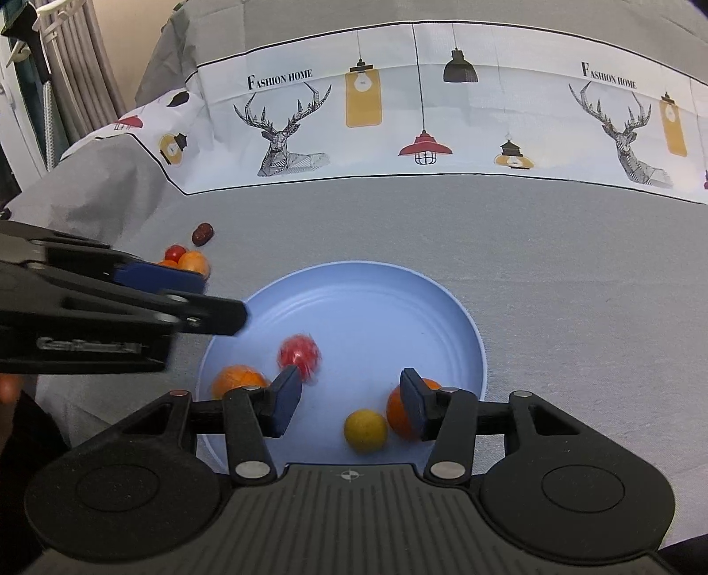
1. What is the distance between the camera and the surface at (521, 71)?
40.9cm
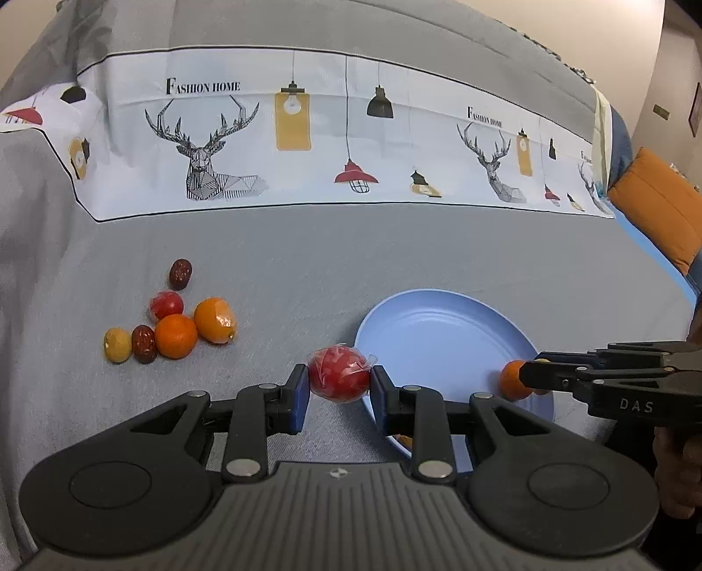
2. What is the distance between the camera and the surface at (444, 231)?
49.1cm
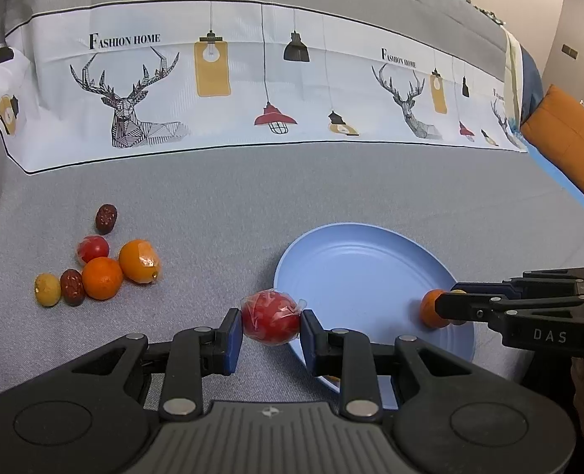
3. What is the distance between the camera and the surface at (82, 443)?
3.9cm
